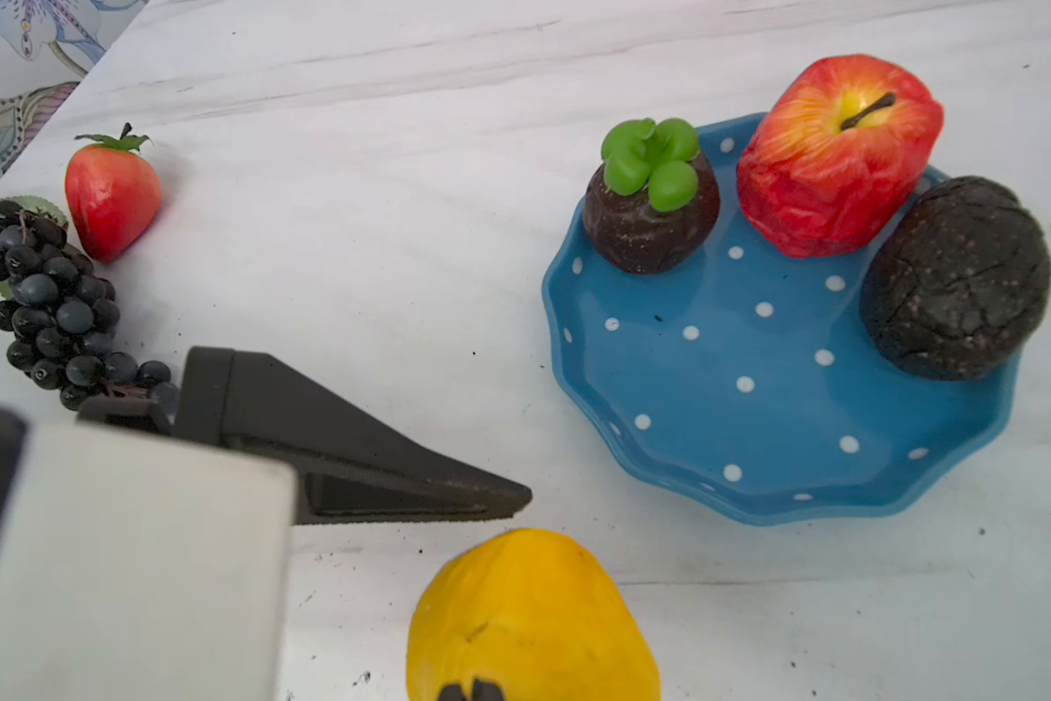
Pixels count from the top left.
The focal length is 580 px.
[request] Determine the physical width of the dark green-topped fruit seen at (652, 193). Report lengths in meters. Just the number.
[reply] 0.058
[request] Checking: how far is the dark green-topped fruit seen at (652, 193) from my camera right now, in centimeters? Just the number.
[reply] 25.2
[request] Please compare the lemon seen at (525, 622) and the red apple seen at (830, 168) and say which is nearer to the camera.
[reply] lemon
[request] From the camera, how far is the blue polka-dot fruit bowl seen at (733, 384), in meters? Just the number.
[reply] 0.267
